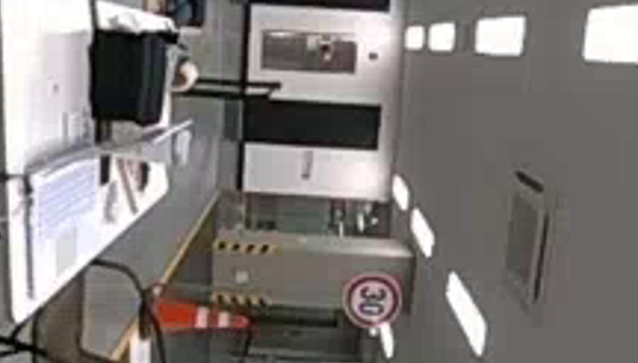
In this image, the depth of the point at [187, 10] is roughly 5338 mm.
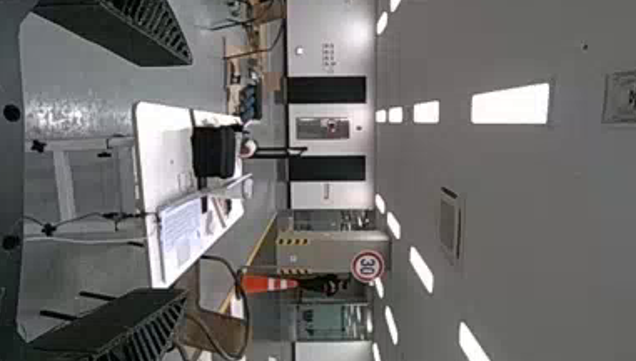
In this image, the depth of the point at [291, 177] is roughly 10458 mm.
